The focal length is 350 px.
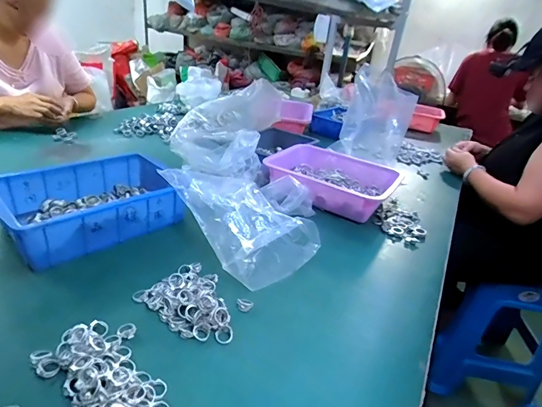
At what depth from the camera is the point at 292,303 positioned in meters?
0.538

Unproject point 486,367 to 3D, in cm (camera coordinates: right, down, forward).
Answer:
(66.5, 50.4, 107.5)

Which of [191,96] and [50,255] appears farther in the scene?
[191,96]

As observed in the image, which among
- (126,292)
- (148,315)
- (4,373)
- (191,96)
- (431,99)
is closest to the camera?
(4,373)

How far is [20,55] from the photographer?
1.044 metres

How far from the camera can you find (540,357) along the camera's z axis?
1.026 m

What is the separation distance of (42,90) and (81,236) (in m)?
0.817

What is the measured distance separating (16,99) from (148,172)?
0.537 m

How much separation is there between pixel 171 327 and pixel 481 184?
804mm

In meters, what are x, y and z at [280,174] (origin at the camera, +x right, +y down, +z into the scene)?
(0.021, -0.068, 0.803)

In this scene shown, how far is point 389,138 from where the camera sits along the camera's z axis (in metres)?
1.107

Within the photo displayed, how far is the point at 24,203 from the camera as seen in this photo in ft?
2.114

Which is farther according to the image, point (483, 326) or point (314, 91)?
point (314, 91)

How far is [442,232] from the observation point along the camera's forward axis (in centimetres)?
72.2

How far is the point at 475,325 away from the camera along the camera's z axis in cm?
107.9

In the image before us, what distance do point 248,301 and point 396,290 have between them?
0.851 feet

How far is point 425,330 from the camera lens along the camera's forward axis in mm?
509

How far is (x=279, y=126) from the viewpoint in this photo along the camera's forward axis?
46.94 inches

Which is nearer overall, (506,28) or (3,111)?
(3,111)

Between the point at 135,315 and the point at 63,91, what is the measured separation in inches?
41.20

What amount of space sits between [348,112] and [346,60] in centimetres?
158.0

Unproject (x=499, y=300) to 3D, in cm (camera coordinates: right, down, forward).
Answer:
(65.8, 27.9, 100.5)

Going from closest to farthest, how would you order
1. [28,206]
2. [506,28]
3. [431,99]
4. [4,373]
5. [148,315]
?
[4,373] < [148,315] < [28,206] < [506,28] < [431,99]
